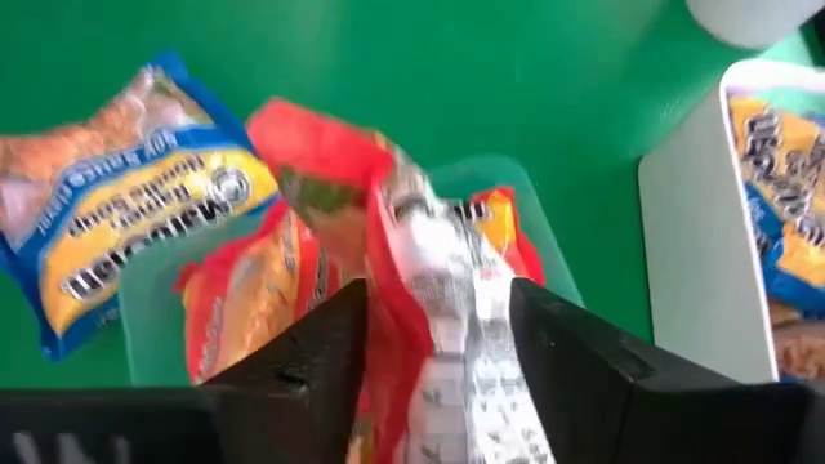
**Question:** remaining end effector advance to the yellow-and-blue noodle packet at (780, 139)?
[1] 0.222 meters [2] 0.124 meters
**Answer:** 2

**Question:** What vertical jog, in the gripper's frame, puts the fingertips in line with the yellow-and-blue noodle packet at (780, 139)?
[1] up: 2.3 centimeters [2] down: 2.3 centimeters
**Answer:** 1

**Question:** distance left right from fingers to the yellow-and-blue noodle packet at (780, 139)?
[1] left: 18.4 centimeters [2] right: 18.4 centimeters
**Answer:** 2

